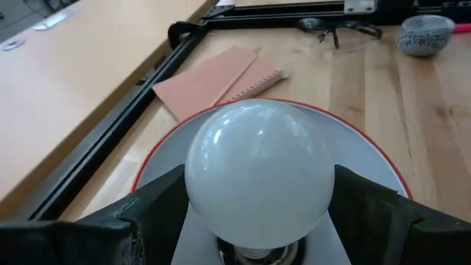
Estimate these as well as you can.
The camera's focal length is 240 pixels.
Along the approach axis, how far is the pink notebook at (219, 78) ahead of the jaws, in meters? 0.294
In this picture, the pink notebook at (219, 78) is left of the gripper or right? left
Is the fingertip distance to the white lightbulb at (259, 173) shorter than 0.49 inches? No.
